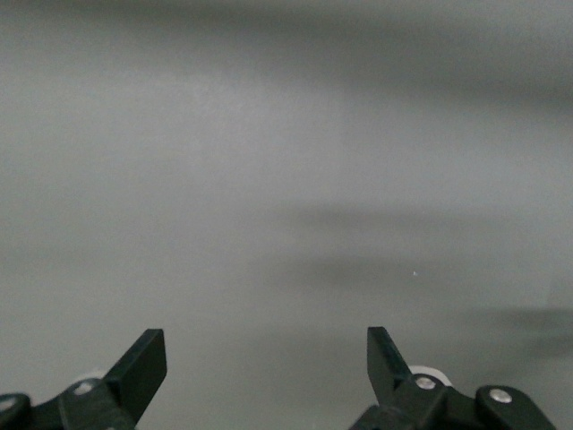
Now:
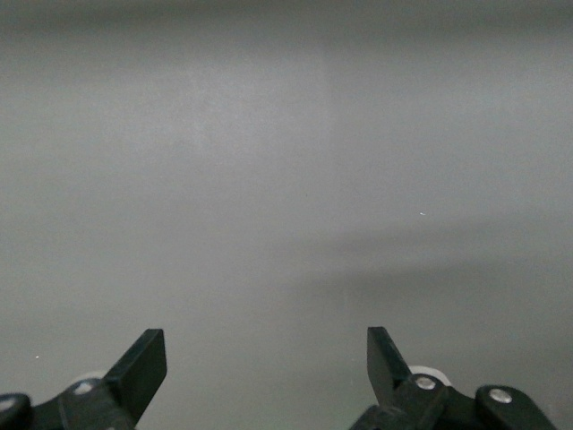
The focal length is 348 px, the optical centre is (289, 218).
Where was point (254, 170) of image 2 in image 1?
[250, 203]
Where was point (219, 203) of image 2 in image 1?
[207, 231]
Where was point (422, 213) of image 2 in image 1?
[416, 273]
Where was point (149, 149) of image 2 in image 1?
[139, 161]
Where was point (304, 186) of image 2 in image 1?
[300, 228]
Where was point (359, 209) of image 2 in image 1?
[353, 259]
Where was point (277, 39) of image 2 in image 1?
[297, 67]
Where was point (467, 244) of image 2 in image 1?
[455, 310]
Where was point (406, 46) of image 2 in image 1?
[433, 100]
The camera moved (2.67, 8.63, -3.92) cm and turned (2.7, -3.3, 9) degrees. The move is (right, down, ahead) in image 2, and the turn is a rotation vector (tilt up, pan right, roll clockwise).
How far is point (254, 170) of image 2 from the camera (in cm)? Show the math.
Match in image 1: (250, 203)
Lens distortion: small
Corrected for the turn = (250, 203) rotated by (-2.7, 3.3, -9) degrees = (270, 224)
Disparity in y = 224 − 170 = 54 px
Pixels from centre = 224 − 218 = 6 px
Depth = (focal length × move down − pixels from centre × move ahead) / disparity = (348 × 8.63 − 6 × (-3.92)) / 54 = (3003.24 − (-23.52)) / 54 = 3026.76 / 54 = 56.1 cm
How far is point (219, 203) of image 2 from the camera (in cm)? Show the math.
Match in image 1: (207, 231)
Lens distortion: small
Corrected for the turn = (207, 231) rotated by (-2.7, 3.3, -9) degrees = (232, 258)
Disparity in y = 258 − 203 = 55 px
Pixels from centre = 258 − 218 = 40 px
Depth = (focal length × move down − pixels from centre × move ahead) / disparity = (348 × 8.63 − 40 × (-3.92)) / 55 = (3003.24 − (-156.8)) / 55 = 3160.04 / 55 = 57.5 cm
